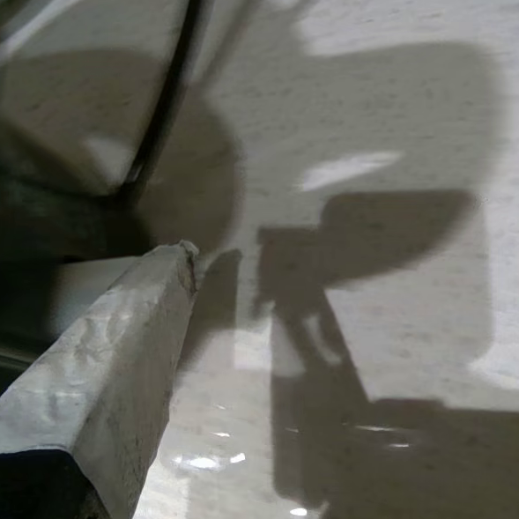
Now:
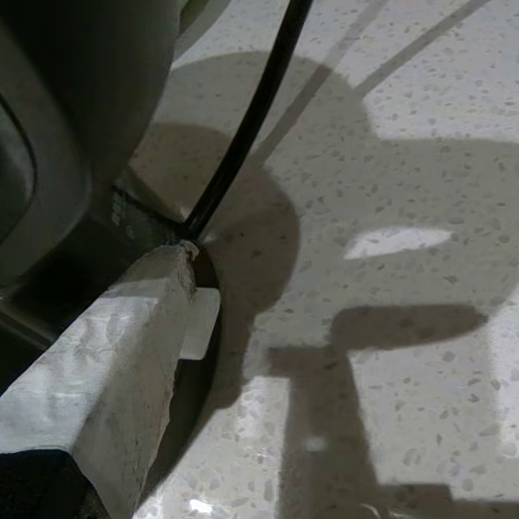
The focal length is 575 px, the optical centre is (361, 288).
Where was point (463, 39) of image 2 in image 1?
out of view
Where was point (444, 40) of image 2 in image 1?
out of view
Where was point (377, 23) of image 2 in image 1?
out of view
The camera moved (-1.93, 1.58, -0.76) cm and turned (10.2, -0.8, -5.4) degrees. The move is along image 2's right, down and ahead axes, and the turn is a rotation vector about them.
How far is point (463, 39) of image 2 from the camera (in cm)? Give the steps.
Same point in image 1: out of view, so can't triangulate
Depth: about 23.6 cm
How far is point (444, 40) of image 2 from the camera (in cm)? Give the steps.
Same point in image 1: out of view, so can't triangulate
Depth: about 23.8 cm
